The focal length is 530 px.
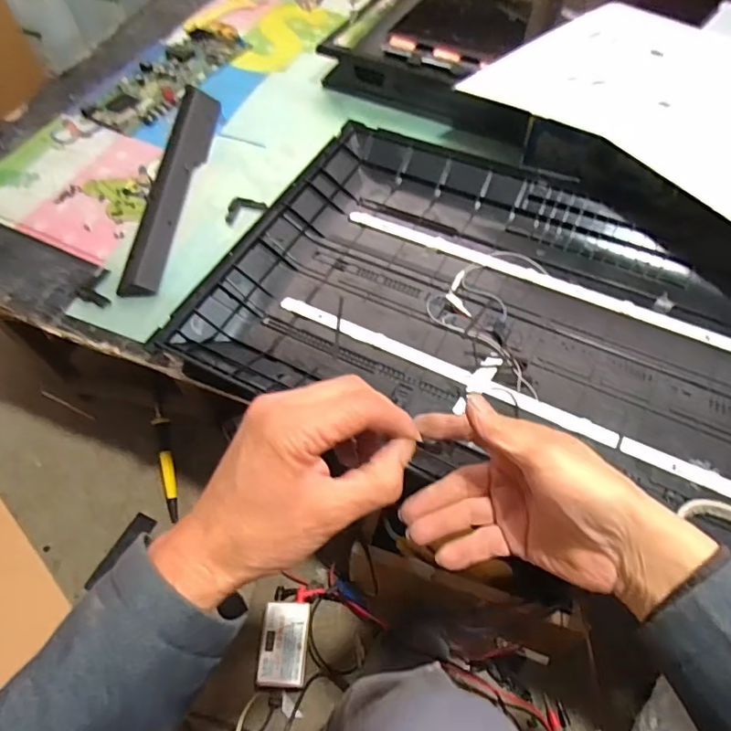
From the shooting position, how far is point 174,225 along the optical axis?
665mm

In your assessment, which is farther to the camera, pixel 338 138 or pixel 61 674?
pixel 338 138

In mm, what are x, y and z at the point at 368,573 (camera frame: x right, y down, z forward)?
(4, 249, 635)

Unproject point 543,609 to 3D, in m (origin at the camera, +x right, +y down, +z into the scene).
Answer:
(0.199, 0.274, 0.596)

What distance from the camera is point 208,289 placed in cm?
58.1

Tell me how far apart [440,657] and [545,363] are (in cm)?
38.6

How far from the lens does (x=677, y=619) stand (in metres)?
0.272

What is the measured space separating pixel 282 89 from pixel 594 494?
79.0cm

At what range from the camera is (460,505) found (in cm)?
35.5

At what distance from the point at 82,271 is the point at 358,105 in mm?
465

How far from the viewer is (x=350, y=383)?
28.7 cm

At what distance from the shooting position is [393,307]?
59.5 centimetres

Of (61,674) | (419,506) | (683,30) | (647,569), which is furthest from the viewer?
(683,30)

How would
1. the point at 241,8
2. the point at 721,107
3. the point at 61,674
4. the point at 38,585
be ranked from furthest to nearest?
the point at 241,8, the point at 721,107, the point at 38,585, the point at 61,674

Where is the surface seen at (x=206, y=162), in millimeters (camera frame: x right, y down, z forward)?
(-222, -283, 740)

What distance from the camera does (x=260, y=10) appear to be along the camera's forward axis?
941 mm

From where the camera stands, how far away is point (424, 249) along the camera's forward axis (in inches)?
25.30

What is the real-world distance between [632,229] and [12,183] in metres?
0.790

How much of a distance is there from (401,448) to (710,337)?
0.433 metres

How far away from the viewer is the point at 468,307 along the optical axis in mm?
587

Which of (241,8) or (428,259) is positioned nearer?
(428,259)

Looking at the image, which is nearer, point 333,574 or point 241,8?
point 333,574

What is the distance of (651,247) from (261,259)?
0.444 meters
